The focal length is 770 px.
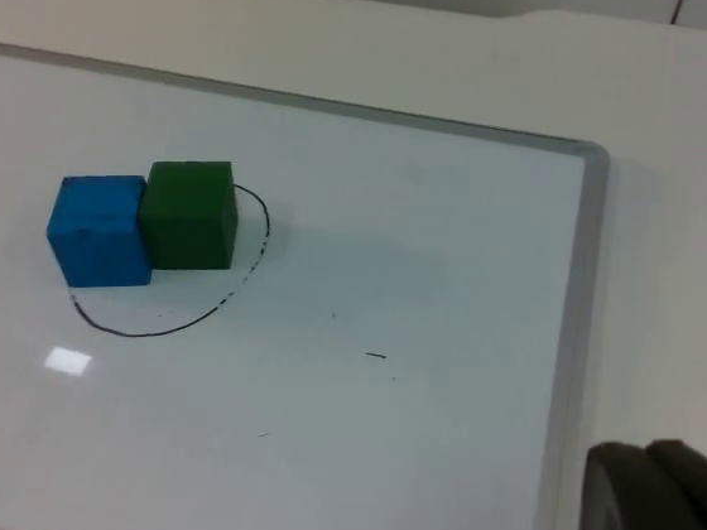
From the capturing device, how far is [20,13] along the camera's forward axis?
69.6 cm

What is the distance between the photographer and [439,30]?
0.68m

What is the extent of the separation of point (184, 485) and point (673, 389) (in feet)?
0.89

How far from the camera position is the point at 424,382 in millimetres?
431

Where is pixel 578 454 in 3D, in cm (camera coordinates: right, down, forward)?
(11.8, 10.0, 40.3)

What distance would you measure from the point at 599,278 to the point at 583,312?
33 mm

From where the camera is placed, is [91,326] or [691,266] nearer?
[91,326]

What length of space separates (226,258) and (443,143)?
19.3 centimetres

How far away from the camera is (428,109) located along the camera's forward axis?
0.61m

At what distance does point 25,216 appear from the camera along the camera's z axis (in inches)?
20.50

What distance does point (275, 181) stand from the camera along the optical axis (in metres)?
0.55

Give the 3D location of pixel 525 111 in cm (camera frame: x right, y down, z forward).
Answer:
(13.4, -11.9, 60.5)

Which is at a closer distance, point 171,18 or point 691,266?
point 691,266

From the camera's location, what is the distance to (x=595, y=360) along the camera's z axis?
0.45 metres

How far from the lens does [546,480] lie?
39.2 cm

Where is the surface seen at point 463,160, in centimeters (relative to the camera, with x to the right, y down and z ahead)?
(8.0, -7.5, 56.1)

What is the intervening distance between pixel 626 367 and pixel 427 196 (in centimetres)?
17.6

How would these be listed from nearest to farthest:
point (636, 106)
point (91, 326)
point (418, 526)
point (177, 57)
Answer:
point (418, 526)
point (91, 326)
point (636, 106)
point (177, 57)

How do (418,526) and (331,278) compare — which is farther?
(331,278)

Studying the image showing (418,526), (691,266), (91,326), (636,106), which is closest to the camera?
(418,526)

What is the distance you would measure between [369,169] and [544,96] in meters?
0.17

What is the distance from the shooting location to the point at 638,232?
20.27 inches

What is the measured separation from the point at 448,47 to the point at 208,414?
400mm
